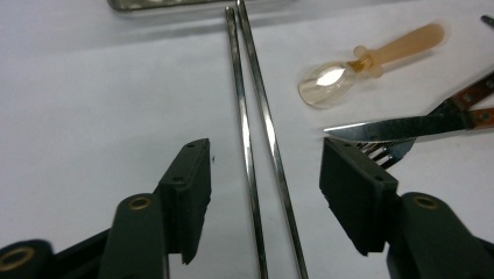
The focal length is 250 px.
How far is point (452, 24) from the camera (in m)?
0.218
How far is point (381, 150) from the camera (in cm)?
16.5
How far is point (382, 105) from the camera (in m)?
0.180
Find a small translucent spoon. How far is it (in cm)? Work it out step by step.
Location: (327, 81)
Endpoints: (364, 47), (380, 75)
Span in pixels = √((380 − 364)² + (75 − 47)²) = 32 px
Actual span ≈ 2.3 cm
Depth = focal length × actual span / span in pixels = 250 × 2.3 / 32 = 18.0 cm
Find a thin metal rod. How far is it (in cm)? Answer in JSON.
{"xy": [244, 31], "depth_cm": 18.6}
